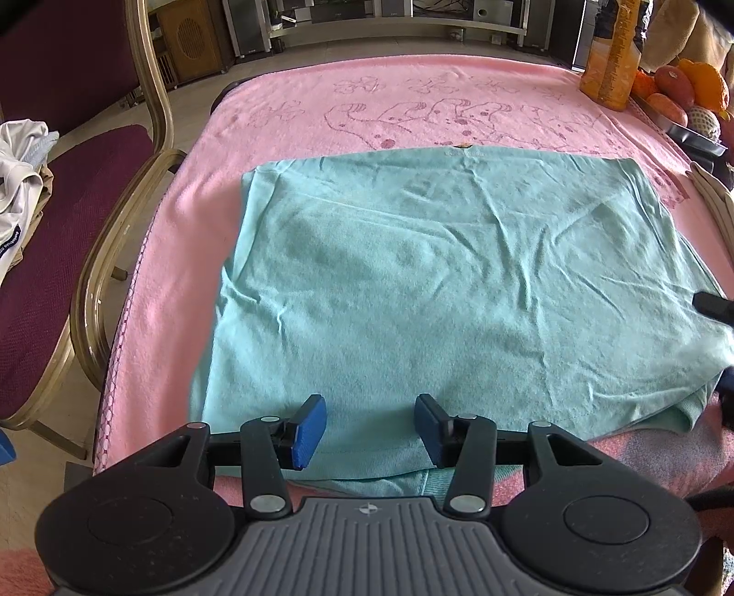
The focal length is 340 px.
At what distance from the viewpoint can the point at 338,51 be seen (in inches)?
61.06

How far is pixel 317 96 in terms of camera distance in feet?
1.170

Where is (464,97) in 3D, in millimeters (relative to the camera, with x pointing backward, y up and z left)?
(-341, 277, -116)

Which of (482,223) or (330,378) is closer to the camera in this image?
(330,378)

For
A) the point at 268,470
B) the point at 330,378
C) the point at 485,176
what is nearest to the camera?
the point at 268,470

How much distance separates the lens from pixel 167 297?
20.8 cm

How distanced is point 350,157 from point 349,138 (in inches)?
2.06

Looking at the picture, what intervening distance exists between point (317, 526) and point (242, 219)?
0.694 ft

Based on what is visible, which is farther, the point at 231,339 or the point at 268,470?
the point at 231,339

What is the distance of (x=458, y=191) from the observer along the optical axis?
0.239 meters

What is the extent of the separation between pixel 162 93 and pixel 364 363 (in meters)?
0.450

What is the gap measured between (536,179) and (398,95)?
213 mm

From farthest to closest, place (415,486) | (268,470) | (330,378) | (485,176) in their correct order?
(485,176), (330,378), (415,486), (268,470)

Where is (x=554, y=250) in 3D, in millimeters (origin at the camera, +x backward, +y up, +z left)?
(-207, 50, -127)

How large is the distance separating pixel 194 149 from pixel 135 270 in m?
0.179

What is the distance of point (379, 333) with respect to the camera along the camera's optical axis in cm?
18.2

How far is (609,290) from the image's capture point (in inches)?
7.40

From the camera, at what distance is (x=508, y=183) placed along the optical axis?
244 mm

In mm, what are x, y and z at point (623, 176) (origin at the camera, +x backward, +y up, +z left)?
(-243, 144, -250)

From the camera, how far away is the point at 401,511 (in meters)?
0.058

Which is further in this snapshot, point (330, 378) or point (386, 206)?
point (386, 206)

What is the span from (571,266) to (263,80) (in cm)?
49.6

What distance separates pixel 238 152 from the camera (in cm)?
29.7
